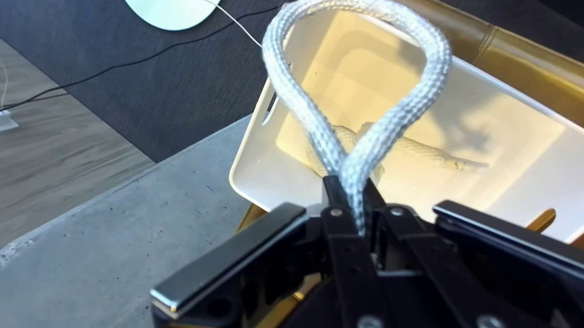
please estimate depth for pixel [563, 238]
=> about 368 millimeters
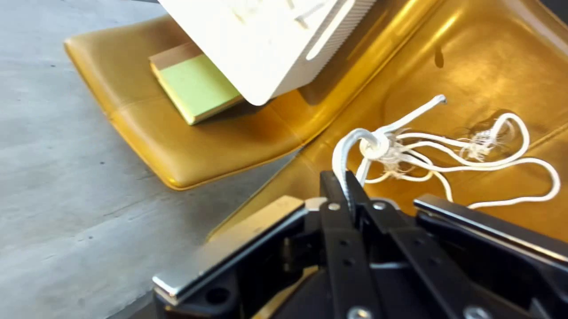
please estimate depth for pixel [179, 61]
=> about 575 millimeters
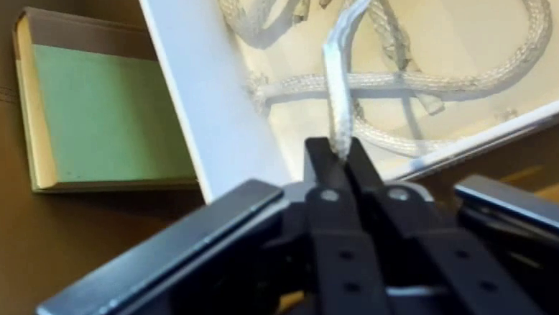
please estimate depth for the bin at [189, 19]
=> about 401 millimeters
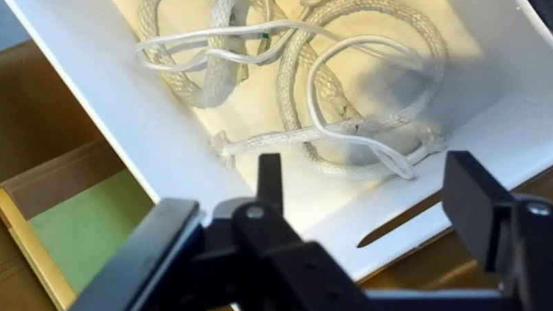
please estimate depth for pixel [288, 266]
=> about 97 millimeters
